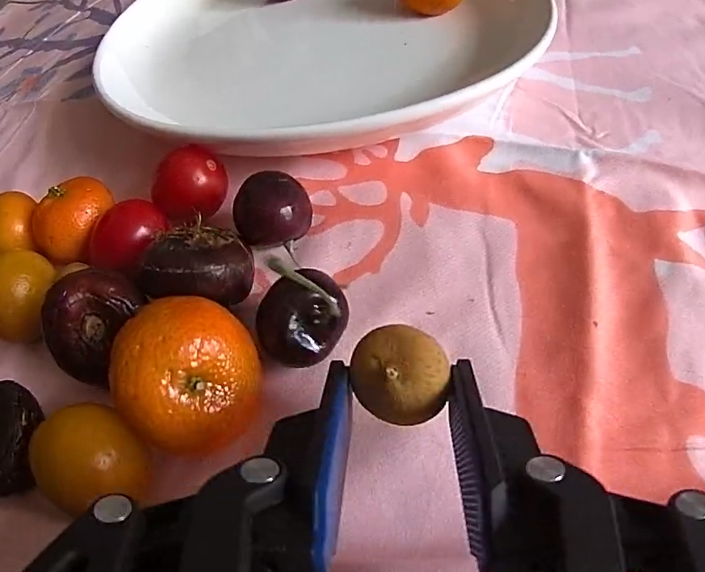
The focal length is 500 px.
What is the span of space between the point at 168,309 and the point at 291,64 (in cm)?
16.8

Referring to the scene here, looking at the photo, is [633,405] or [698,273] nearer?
[633,405]

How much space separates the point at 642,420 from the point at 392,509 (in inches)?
3.15

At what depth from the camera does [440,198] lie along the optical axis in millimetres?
189

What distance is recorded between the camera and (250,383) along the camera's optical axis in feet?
0.435

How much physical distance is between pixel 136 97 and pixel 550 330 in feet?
0.711

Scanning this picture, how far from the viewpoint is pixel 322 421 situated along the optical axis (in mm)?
96

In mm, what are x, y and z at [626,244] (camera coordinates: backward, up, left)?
(-165, 14, -102)

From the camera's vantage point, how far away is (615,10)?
26.6 centimetres

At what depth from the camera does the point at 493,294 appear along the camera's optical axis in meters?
0.163

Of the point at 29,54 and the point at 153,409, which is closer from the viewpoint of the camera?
the point at 153,409

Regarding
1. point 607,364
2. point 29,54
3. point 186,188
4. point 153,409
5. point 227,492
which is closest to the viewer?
point 227,492

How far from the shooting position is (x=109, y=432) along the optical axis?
120 mm

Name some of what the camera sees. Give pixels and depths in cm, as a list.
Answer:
- pink-clothed desk [692,175]: 18.0 cm
- small brownish-green round fruit [399,385]: 10.9 cm

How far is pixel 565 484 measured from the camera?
2.78 inches

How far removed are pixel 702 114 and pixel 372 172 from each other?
0.177m

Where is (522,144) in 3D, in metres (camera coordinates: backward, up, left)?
(-0.201, 0.061, -0.073)

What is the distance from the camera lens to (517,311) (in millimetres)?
158
